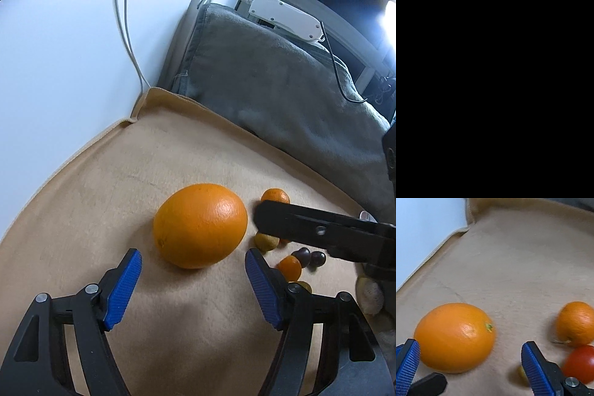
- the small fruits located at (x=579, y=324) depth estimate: 131 millimeters
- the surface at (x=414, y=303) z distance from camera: 244 millimeters
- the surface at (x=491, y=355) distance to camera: 173 millimeters
